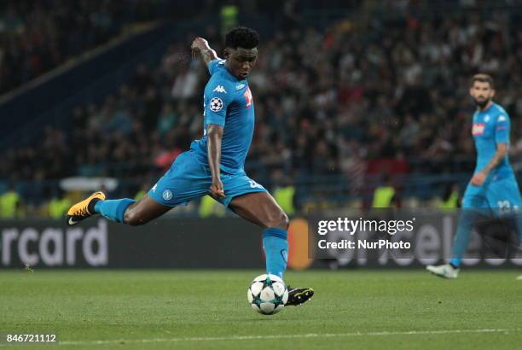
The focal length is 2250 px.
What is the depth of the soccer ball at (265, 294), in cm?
1645.3
